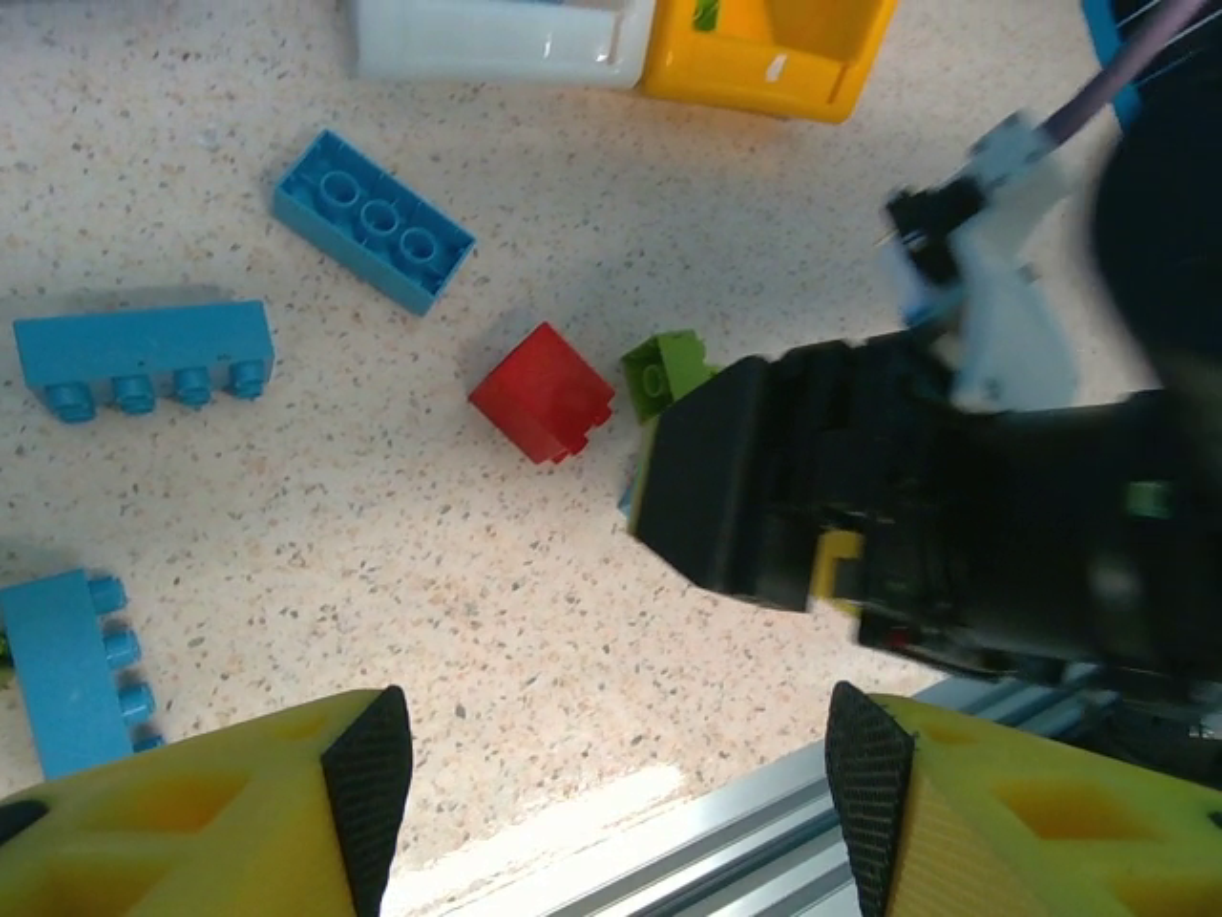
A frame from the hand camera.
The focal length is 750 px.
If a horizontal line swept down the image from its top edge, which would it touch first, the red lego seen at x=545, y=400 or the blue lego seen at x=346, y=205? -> the blue lego
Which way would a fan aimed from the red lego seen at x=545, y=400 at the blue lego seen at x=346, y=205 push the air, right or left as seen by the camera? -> left
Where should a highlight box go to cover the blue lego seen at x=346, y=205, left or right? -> left
